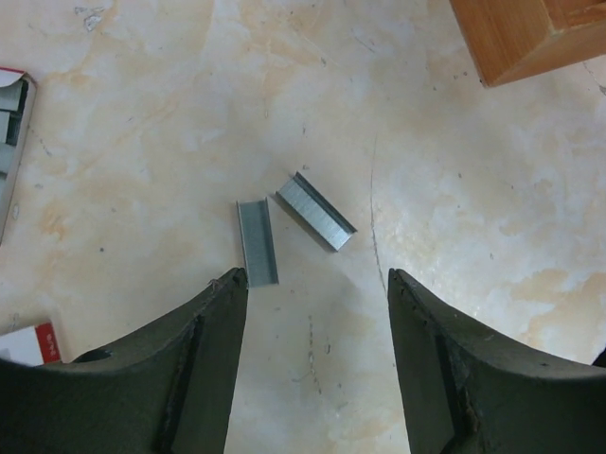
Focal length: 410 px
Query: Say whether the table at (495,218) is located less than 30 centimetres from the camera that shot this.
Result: Yes
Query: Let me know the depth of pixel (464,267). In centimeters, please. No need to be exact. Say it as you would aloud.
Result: Eighteen centimetres
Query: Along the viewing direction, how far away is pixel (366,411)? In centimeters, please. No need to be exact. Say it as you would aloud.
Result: Seventeen centimetres
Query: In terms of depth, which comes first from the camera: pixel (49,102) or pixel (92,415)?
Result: Pixel (92,415)
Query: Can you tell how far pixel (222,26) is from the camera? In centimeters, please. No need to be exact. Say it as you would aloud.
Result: Eighteen centimetres
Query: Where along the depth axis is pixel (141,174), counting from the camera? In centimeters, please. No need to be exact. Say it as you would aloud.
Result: Seventeen centimetres
